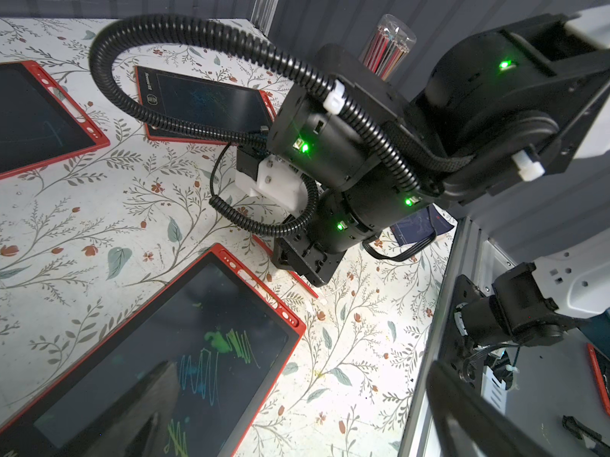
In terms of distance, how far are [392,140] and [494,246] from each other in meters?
0.659

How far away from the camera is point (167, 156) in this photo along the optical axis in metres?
0.337

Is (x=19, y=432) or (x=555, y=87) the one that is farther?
(x=19, y=432)

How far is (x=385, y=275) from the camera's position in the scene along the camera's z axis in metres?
0.413

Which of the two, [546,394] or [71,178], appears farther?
[546,394]

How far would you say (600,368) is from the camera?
22.17 inches

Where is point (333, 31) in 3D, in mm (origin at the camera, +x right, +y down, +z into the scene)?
(68, -446, 620)

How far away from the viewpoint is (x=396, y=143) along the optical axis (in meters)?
0.140

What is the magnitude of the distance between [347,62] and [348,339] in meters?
0.289

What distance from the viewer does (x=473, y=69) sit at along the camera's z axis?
0.137 m

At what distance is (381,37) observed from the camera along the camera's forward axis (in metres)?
0.414

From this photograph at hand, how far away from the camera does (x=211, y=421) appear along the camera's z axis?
221 millimetres

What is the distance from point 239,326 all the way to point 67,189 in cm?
22.4

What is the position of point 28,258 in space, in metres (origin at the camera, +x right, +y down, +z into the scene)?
(-0.243, 0.024, 0.220)

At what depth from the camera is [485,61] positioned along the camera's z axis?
0.134 m

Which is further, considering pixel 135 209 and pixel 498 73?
pixel 135 209

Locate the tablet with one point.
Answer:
(172,355)

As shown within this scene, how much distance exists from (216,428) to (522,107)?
0.963 feet
